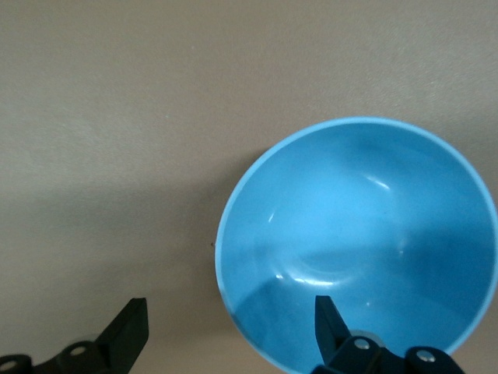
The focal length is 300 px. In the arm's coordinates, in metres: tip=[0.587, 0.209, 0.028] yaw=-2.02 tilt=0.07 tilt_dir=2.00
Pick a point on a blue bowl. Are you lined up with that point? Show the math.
Blue bowl: pixel (363, 212)
Spot straight below the gripper: (232, 304)
Gap right in the picture ≈ 0.078 m
Gap up in the picture ≈ 0.044 m
Picture right, in the arm's axes = (cos(yaw), sin(yaw)) = (cos(-2.02), sin(-2.02)) = (-0.434, -0.901)
Picture up, in the arm's axes = (-sin(yaw), cos(yaw)) = (0.901, -0.434)
Move = gap right × picture right + gap up × picture up = 0.078 × (-0.434, -0.901) + 0.044 × (0.901, -0.434) = (0.006, -0.089) m
Target = tip + move = (0.587, 0.209) + (0.006, -0.089) = (0.593, 0.120) m
Length of the move = √(0.006² + (-0.089)²) = 0.089 m
Lined up (within 0.02 m)? 0.089 ≥ 0.02, so no
